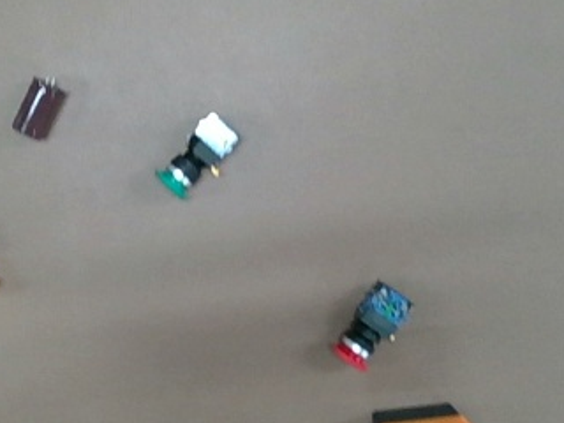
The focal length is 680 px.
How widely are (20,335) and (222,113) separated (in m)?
0.289

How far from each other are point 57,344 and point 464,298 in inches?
15.24

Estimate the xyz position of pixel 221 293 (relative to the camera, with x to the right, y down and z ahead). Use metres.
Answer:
(-0.059, 0.077, 0.645)

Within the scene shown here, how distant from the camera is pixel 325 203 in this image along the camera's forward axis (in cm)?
64.4

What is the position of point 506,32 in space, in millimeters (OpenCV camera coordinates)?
(198, -160, 640)

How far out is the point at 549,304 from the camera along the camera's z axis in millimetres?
673

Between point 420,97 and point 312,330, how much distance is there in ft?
0.775

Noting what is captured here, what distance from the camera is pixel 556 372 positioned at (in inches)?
26.83

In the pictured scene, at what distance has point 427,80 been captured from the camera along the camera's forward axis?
0.639m

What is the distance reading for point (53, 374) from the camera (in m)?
0.640

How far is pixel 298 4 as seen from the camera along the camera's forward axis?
62.1cm

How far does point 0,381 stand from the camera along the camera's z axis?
636 mm

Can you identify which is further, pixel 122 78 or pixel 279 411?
pixel 279 411

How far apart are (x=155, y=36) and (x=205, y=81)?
2.42 inches

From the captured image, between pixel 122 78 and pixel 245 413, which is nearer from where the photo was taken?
pixel 122 78

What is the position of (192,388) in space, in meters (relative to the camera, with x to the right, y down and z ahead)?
(-0.087, 0.170, 0.654)

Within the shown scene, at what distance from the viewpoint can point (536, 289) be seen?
0.671 meters

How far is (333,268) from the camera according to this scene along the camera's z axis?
65.2 cm

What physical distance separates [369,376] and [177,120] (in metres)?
0.302

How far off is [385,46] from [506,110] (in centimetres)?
12.4
